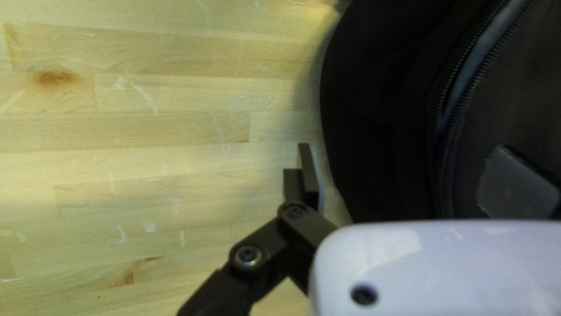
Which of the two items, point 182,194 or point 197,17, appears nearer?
point 197,17

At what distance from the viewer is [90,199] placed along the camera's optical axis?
241 mm

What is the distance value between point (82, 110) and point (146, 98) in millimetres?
43

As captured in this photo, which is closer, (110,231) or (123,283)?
(110,231)

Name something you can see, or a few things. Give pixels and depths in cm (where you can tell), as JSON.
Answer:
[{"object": "dark zipper", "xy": [467, 94]}, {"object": "narrow blue-grey strip", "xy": [479, 55], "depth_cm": 17.0}]

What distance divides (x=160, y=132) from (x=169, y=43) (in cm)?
6.7

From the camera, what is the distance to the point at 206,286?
3.49 inches

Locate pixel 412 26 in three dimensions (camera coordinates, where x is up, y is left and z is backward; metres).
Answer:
(0.085, -0.092, -0.208)

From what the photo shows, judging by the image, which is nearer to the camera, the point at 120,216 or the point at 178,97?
the point at 178,97

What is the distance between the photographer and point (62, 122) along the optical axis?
21.2 cm

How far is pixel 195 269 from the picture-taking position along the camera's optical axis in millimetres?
308

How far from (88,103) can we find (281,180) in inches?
6.74

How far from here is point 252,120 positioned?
26.1 cm

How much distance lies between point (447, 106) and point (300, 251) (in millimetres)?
140

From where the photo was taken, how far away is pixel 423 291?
6.4cm

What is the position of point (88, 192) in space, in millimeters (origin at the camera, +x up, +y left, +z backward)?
(-31, 146, -238)

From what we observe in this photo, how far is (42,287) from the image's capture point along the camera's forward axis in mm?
258

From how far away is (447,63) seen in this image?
0.585ft
